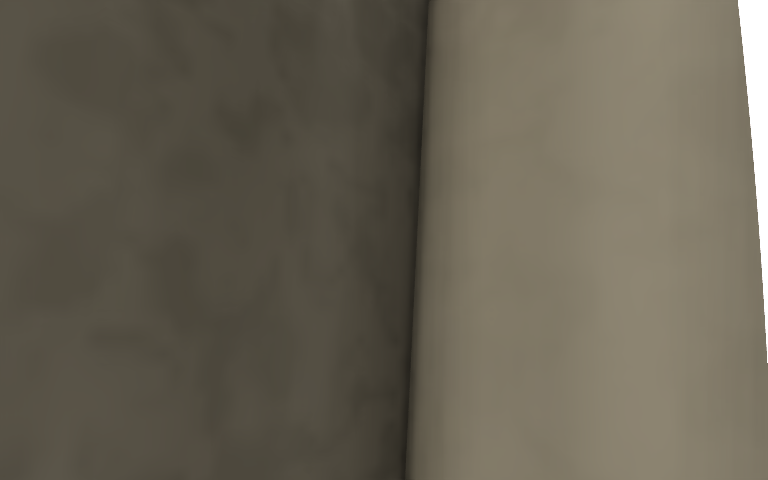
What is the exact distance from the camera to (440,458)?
9.25 inches

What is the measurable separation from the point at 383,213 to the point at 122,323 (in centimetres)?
12.7

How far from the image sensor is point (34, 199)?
0.453ft

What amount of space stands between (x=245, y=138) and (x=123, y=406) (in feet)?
0.325

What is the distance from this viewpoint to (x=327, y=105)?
222 millimetres

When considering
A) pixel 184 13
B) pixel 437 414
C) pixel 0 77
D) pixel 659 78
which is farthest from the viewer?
pixel 437 414

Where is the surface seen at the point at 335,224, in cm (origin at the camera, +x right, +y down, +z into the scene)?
(-2.1, -0.7, 22.1)

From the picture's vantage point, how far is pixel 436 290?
0.251 m

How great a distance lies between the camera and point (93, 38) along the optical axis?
15.2cm

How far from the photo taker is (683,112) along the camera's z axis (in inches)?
7.44

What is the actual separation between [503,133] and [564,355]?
0.104 meters

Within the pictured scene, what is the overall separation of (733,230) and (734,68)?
0.058 m

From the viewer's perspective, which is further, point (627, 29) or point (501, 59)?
point (501, 59)

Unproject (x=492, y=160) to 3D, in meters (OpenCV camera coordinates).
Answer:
(0.051, -0.038, 0.241)

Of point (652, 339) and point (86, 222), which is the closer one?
point (86, 222)

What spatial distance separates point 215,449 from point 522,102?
19.2 centimetres

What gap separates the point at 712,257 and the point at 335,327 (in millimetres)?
144

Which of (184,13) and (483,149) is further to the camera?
(483,149)

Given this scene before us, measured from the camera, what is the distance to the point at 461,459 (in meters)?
0.228

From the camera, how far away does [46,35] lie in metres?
0.142

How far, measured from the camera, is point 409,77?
0.267 meters

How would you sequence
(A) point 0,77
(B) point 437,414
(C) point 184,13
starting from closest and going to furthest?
1. (A) point 0,77
2. (C) point 184,13
3. (B) point 437,414

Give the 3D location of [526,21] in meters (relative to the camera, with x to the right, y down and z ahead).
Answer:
(0.067, -0.103, 0.240)
